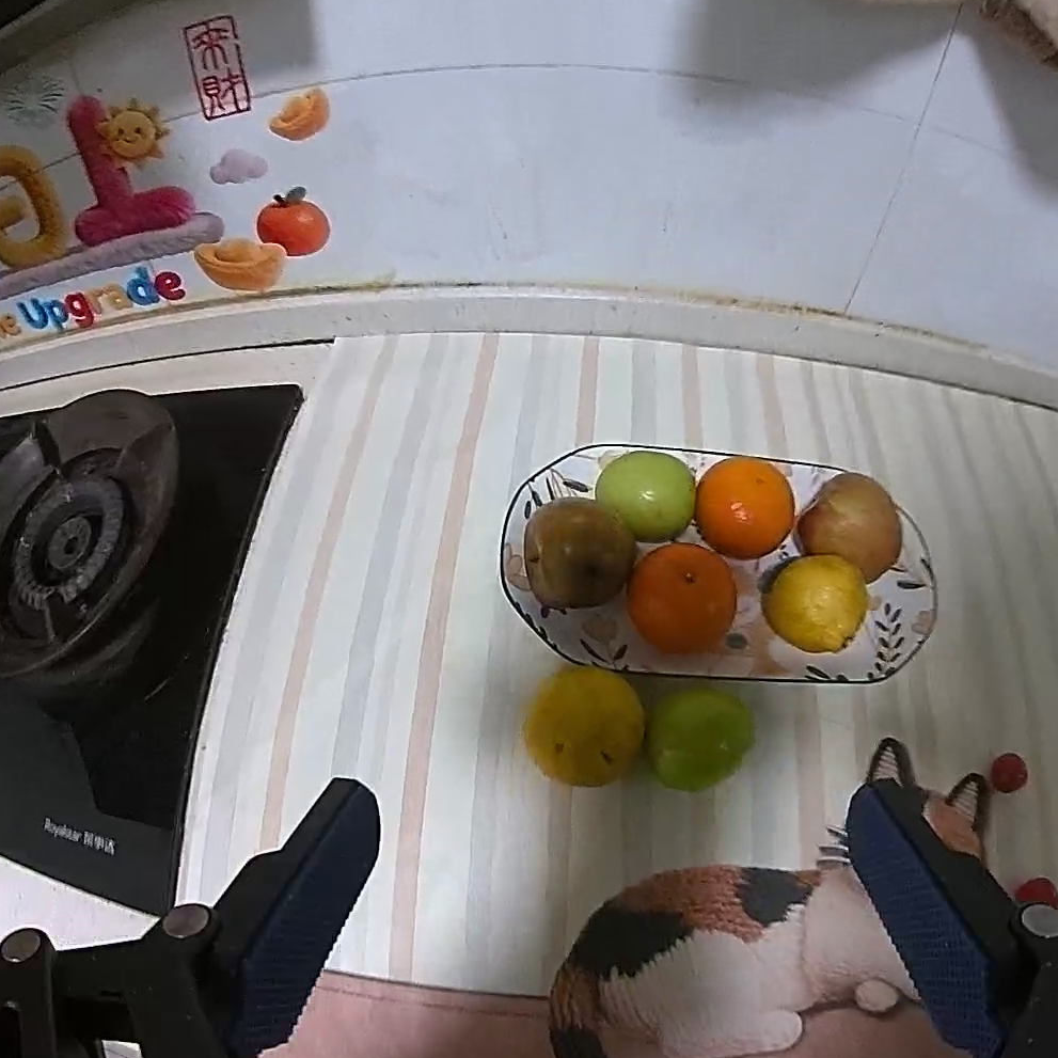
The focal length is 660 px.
How far should the jaws open to grab the green apple @ 699,739?
About 0.057 m
Quick check: width of the yellow fruit @ 585,728?
About 0.060 m
Which is nearer in depth, the yellow fruit @ 585,728 or the gas stove @ 61,561?
The yellow fruit
How far is the oval patterned plate @ 911,625 from where the picture was taken?
About 0.390 m
Measure the straight-line distance from the green apple @ 699,739 to the oval patterned plate @ 911,625.
About 0.172 m
